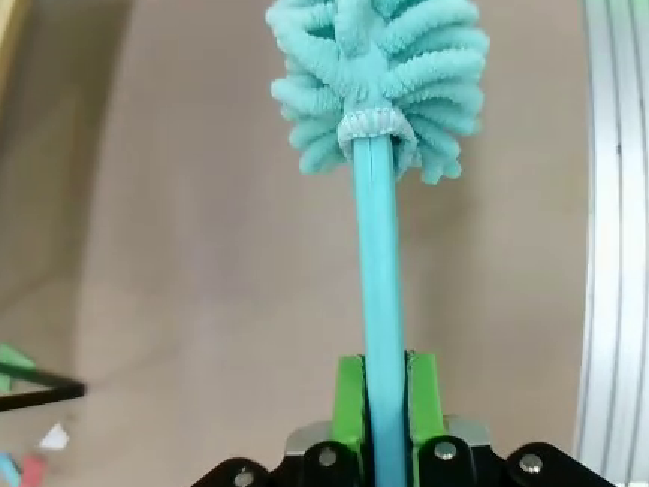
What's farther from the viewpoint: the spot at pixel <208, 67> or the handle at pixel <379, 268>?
The spot at pixel <208, 67>
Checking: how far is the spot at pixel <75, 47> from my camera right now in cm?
47.6 cm
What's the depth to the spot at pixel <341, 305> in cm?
39.6 cm
